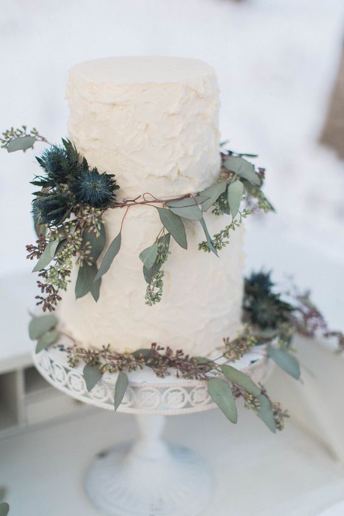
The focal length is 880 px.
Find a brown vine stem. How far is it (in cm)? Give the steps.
Pixel: (150, 201)
Edge pixels: (110, 207), (194, 196)
Span in the image = √((194 - 110)² + (207 - 196)²) = 85 px
True span ≈ 8.8 cm
Distance = focal length · true span / span in the image = 880 · 8.8 / 85 = 91.1 cm
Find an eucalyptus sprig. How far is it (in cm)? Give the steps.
Pixel: (168, 365)
Edge pixels: (30, 336), (286, 413)
Span in the image = √((286 - 30)² + (413 - 336)²) = 267 px
True span ≈ 28.8 cm
Distance = focal length · true span / span in the image = 880 · 28.8 / 267 = 94.9 cm
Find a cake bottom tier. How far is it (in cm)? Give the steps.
Pixel: (182, 296)
Edge pixels: (58, 314), (241, 272)
Span in the image = √((241 - 58)² + (314 - 272)²) = 188 px
True span ≈ 20.3 cm
Distance = focal length · true span / span in the image = 880 · 20.3 / 188 = 95.0 cm
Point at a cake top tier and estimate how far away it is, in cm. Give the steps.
Pixel: (147, 122)
Edge pixels: (69, 79), (219, 162)
Span in the image = √((219 - 69)² + (162 - 79)²) = 171 px
True span ≈ 17.7 cm
Distance = focal length · true span / span in the image = 880 · 17.7 / 171 = 91.1 cm
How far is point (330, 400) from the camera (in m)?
1.170
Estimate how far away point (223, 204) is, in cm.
93.7
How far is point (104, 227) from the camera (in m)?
0.928
